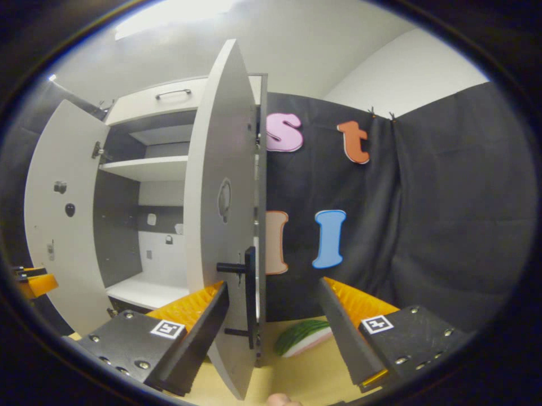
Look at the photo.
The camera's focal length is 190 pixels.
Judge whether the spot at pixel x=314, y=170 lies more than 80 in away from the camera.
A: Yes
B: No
B: No
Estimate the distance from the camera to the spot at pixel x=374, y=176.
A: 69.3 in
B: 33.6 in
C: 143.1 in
B: 33.6 in
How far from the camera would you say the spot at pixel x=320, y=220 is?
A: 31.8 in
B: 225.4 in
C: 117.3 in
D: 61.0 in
A: 31.8 in
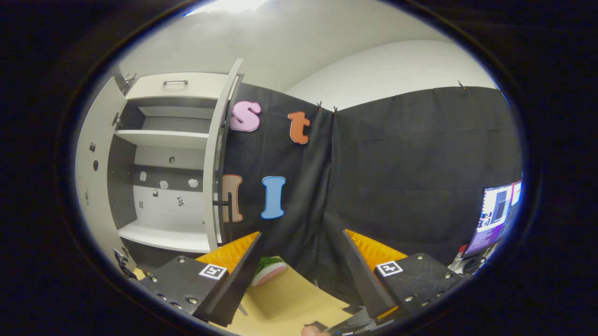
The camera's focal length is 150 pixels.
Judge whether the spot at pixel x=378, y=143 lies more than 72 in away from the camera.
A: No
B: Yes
A: No
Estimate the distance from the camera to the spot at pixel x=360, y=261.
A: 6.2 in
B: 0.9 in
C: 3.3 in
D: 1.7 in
C: 3.3 in
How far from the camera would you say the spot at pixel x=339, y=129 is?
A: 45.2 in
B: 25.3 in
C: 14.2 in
A: 45.2 in
